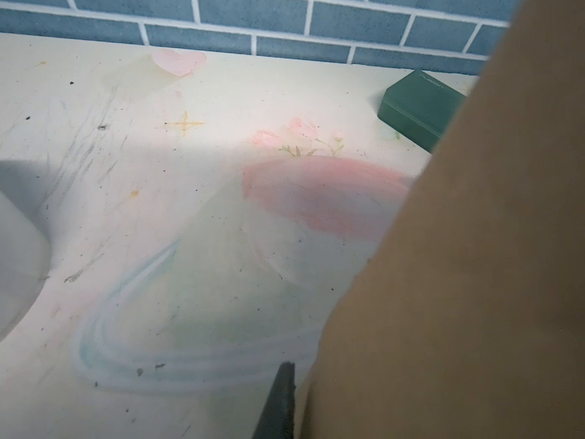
Where does the dark green flat rectangular block sit relative to the end effector, in its frame, along all three axes?
right by 11.1 centimeters; up by 4.8 centimeters; forward by 21.2 centimeters
